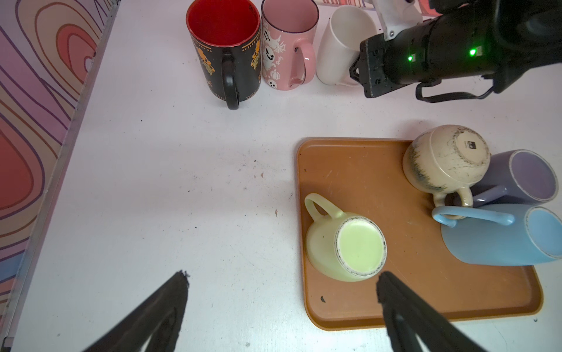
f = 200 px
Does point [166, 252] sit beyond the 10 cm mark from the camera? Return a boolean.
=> True
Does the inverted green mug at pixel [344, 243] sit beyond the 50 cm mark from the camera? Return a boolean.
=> False
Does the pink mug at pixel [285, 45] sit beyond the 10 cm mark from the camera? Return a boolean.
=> True
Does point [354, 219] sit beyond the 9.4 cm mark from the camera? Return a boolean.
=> True
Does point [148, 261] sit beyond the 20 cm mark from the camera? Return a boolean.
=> True
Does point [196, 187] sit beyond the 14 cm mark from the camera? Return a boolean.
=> True
